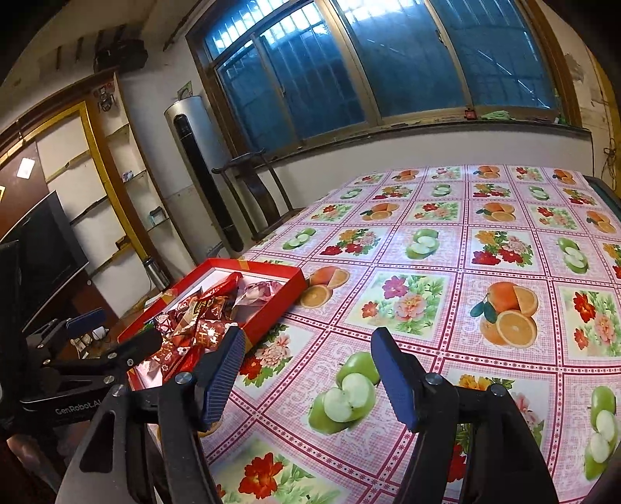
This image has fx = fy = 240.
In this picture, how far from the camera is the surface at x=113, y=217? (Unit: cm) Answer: The camera is 147.4 centimetres from the surface at x=113, y=217.
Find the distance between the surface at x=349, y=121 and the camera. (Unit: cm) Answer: Looks like 142.2 centimetres.
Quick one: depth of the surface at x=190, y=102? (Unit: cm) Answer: The surface at x=190, y=102 sits about 143.4 centimetres away.
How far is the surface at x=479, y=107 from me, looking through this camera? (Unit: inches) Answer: 31.5 inches, roughly.
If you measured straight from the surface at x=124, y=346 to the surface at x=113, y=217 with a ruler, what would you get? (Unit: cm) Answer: Around 208.3 centimetres.
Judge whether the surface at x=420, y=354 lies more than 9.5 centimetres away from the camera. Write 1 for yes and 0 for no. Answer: 1
